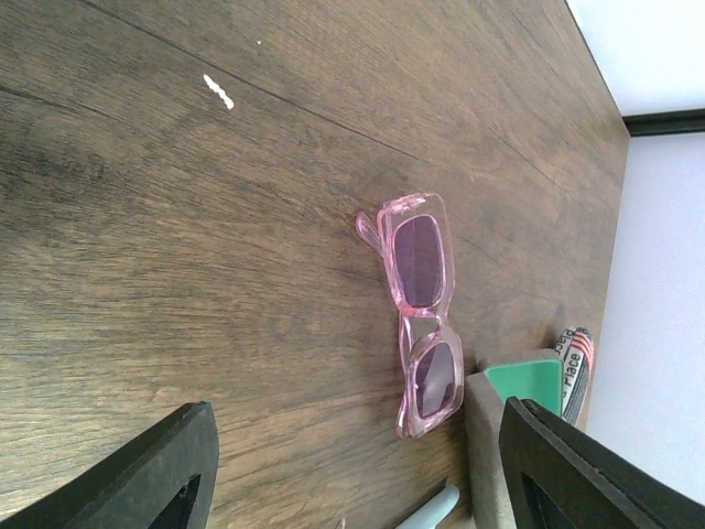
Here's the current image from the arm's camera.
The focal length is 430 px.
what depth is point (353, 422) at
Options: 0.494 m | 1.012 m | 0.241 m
0.241 m
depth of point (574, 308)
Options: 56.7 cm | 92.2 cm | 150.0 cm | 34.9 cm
56.7 cm
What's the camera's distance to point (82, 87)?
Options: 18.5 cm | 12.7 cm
12.7 cm
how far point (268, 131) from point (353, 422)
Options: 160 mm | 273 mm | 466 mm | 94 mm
160 mm
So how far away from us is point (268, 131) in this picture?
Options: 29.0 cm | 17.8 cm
17.8 cm
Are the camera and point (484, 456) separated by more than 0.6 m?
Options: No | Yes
No
